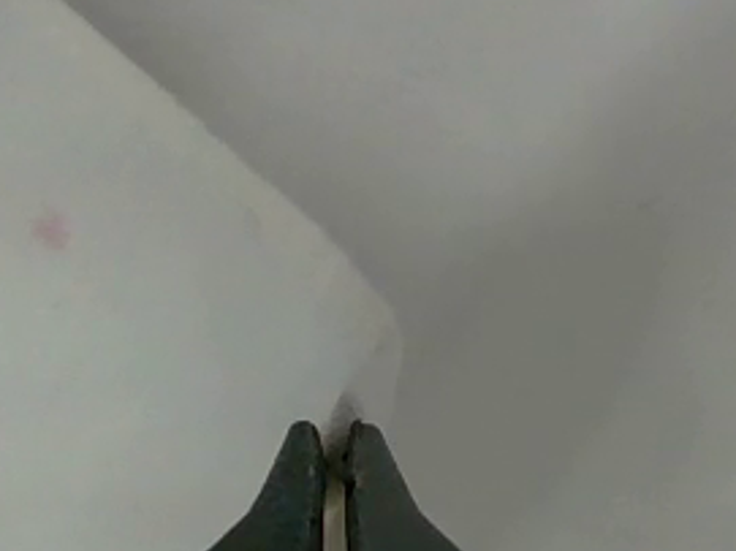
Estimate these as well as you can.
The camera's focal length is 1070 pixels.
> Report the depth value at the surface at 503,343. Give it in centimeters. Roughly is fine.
25 cm.
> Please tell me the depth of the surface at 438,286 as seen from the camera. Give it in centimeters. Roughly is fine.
25 cm.
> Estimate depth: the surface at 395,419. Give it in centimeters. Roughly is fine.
25 cm.
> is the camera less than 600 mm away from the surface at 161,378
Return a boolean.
True
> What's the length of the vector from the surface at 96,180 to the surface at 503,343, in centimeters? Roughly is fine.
10 cm.
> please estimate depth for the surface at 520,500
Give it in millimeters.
257 mm.
